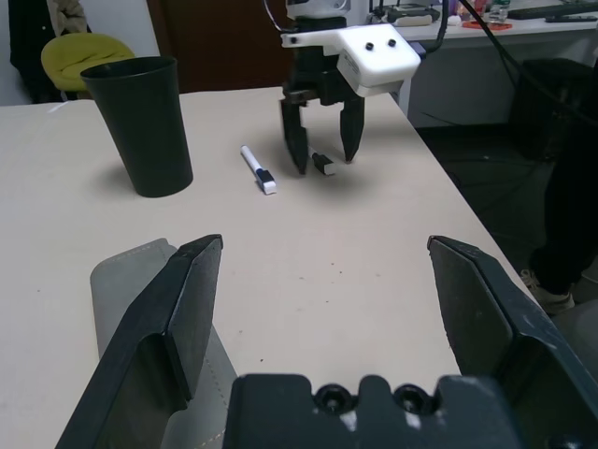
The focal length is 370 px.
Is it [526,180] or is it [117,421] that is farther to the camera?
[526,180]

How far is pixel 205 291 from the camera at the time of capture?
11.1 centimetres

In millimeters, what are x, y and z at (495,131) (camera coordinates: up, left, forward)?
(549, -1135, 2104)

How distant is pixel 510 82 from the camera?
76.79 inches

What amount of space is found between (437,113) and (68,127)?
6.390 ft

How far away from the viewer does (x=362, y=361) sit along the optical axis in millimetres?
199

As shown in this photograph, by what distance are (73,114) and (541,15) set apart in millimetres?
1679

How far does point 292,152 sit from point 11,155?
1.271ft

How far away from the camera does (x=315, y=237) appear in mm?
294

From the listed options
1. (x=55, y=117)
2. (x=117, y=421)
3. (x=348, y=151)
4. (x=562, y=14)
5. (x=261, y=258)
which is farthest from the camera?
(x=562, y=14)

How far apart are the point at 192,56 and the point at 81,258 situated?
164.2 cm

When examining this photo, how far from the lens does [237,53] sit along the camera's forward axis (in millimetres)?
1670

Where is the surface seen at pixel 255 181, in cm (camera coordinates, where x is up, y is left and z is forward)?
(4.7, 4.5, 38.0)

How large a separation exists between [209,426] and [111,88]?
0.965 feet

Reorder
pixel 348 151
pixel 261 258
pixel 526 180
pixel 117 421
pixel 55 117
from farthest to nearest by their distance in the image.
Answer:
pixel 526 180 > pixel 55 117 > pixel 348 151 > pixel 261 258 > pixel 117 421

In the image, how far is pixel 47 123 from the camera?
1.922 feet

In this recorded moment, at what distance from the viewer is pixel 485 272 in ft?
0.294

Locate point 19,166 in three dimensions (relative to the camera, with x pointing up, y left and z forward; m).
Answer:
(0.075, 0.347, 0.451)

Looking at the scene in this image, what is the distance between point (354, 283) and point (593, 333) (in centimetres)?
28.6

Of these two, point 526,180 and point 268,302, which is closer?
point 268,302

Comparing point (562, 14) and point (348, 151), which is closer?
point (348, 151)

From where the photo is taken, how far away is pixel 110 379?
2.72 inches

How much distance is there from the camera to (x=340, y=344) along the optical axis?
8.22 inches
